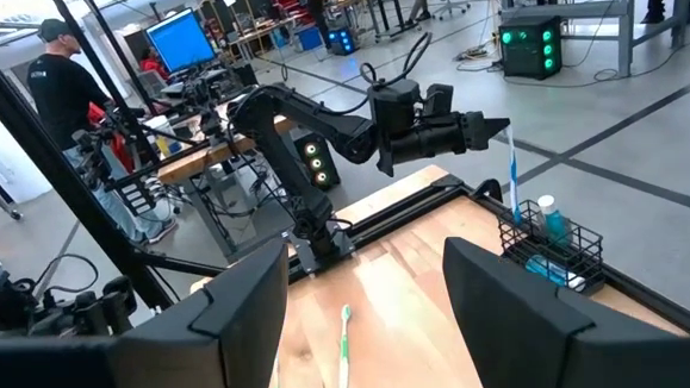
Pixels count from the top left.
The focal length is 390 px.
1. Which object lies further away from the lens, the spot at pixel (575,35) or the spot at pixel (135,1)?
the spot at pixel (135,1)
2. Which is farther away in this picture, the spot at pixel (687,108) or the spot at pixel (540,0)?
the spot at pixel (540,0)
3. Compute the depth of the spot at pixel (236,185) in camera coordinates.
323 cm
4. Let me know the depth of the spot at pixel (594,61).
348 cm
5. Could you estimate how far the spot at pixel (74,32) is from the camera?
169 cm
